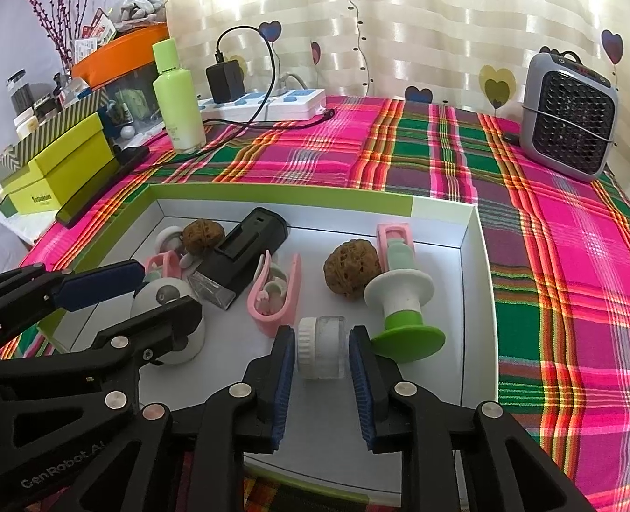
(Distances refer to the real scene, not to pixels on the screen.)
distance from pixel [319, 390] to pixel [271, 482] is roughly 4.9cm
Between pixel [271, 482] and pixel [395, 121], the one more in the foreground is pixel [271, 482].
The distance from pixel [395, 121] to pixel [169, 129] is 28.5cm.
From pixel [521, 151] to pixel [179, 402] it is 39.8cm.
Of the two, pixel [179, 402] and pixel [521, 151], the farther is pixel [521, 151].
Of pixel [349, 274] and pixel [169, 129], the more distant from the viewpoint is pixel [169, 129].
The range from the camera to pixel [319, 390] is 12.1cm.
